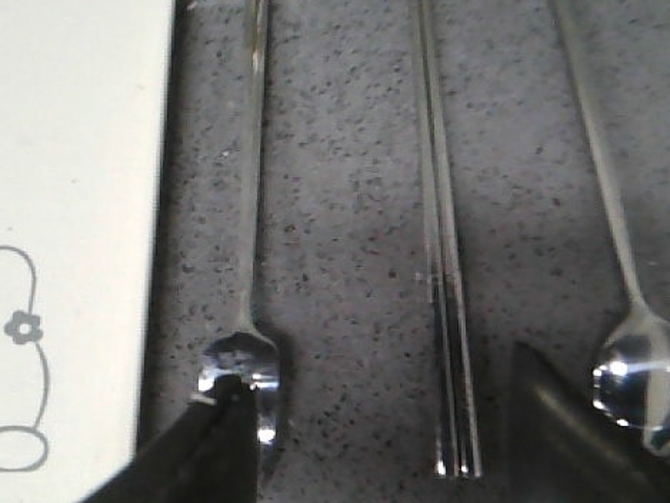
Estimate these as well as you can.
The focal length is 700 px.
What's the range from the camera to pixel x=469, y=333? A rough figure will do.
approximately 24 centimeters
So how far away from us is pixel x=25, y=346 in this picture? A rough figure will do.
approximately 24 centimeters
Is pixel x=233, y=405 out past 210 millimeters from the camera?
no
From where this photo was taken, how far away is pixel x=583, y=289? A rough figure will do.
approximately 25 centimeters
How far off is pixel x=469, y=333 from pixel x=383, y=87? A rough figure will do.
approximately 10 centimeters
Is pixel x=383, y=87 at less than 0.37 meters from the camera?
yes
